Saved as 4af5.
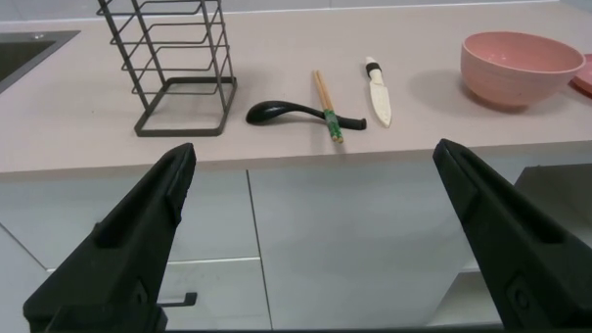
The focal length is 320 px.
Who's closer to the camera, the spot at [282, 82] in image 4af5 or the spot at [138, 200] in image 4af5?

spot at [138, 200] in image 4af5

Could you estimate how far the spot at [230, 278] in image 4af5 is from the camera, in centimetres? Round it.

58

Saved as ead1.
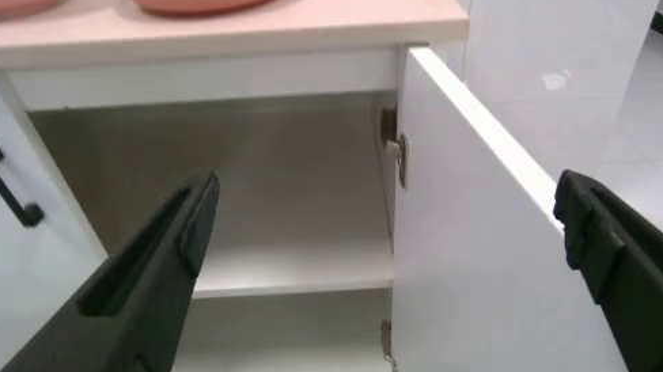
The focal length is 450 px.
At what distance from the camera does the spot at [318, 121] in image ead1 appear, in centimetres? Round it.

89

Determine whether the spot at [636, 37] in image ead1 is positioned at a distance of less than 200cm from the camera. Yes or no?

yes

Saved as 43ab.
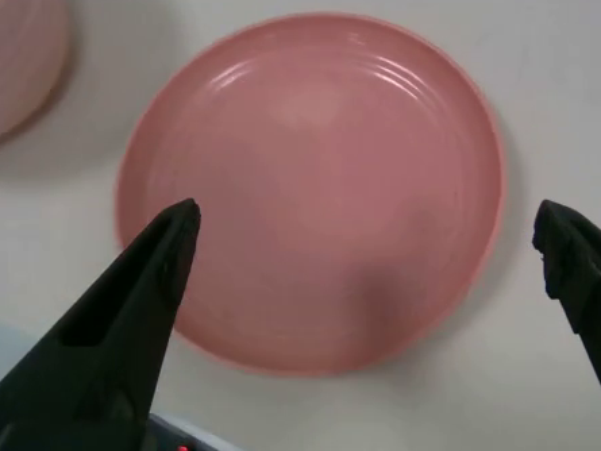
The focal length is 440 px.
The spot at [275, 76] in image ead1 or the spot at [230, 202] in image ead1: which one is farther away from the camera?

spot at [230, 202] in image ead1

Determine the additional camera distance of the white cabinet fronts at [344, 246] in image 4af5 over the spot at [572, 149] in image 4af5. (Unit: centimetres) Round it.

12

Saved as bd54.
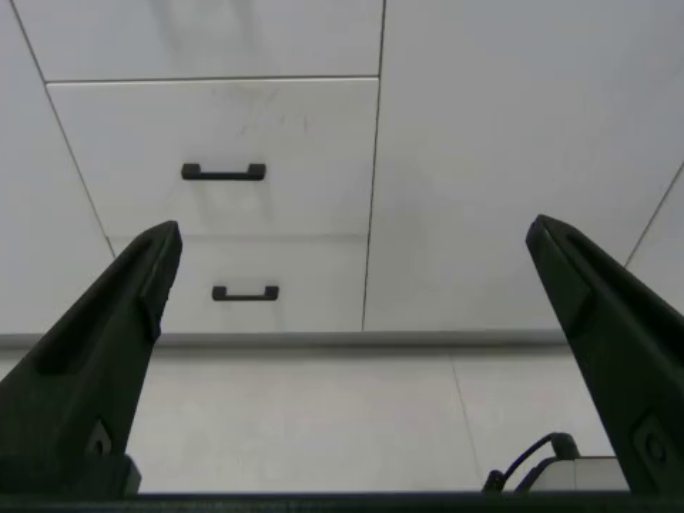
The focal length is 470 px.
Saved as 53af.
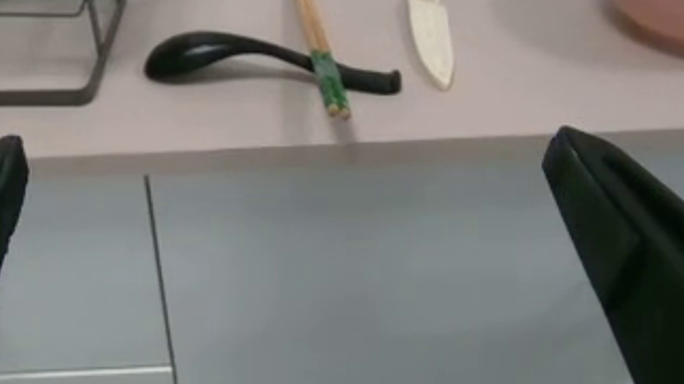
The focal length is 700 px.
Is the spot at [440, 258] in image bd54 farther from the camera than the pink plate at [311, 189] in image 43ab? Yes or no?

yes

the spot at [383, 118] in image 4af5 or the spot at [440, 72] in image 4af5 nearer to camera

spot at [383, 118] in image 4af5

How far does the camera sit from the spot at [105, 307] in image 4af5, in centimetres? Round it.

6

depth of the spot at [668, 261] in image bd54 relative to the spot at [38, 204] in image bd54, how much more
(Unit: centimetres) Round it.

10

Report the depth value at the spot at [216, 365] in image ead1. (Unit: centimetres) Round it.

81

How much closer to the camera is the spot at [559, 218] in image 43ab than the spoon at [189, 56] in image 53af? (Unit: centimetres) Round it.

33

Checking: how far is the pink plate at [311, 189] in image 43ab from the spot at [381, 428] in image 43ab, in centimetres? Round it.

11

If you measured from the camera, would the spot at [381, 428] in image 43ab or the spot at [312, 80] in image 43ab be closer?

spot at [381, 428] in image 43ab

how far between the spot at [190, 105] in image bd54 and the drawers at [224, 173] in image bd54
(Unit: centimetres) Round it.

8

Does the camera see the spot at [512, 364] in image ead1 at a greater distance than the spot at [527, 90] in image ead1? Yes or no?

no

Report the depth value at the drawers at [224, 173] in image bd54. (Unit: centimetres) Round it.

56

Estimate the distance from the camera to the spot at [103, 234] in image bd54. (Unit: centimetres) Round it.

64

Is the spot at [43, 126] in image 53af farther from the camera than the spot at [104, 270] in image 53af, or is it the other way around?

spot at [104, 270] in image 53af

